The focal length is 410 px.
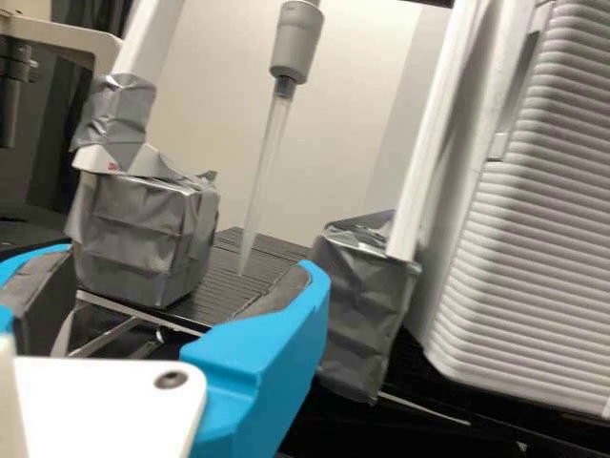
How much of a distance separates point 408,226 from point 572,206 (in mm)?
107

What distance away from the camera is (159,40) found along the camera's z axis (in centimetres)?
38.9

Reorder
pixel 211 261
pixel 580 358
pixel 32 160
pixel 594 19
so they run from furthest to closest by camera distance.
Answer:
1. pixel 32 160
2. pixel 211 261
3. pixel 580 358
4. pixel 594 19

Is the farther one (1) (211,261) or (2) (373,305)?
(1) (211,261)

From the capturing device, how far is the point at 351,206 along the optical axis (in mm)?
884

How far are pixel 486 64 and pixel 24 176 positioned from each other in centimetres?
120.0

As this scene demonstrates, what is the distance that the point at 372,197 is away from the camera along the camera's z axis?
0.598m

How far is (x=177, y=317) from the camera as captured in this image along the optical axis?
0.385 metres

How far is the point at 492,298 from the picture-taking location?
0.961ft

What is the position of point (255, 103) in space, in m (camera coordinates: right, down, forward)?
(-0.101, -0.262, 0.864)

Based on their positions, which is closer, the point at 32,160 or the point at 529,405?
the point at 529,405

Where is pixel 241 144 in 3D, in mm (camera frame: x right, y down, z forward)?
(-134, -181, 880)

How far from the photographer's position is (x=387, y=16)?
828 mm

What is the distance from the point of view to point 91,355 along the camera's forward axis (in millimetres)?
498

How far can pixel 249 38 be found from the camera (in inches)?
33.62

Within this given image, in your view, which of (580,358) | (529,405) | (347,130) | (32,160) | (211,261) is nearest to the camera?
(580,358)

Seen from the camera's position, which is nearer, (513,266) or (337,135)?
(513,266)

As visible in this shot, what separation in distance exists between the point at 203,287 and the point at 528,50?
0.382 metres

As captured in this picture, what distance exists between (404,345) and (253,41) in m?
0.707

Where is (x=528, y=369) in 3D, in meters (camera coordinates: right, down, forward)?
(0.158, 0.099, 0.298)

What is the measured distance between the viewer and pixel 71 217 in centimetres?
38.8

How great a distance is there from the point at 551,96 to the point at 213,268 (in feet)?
1.391

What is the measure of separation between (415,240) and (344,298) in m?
0.071
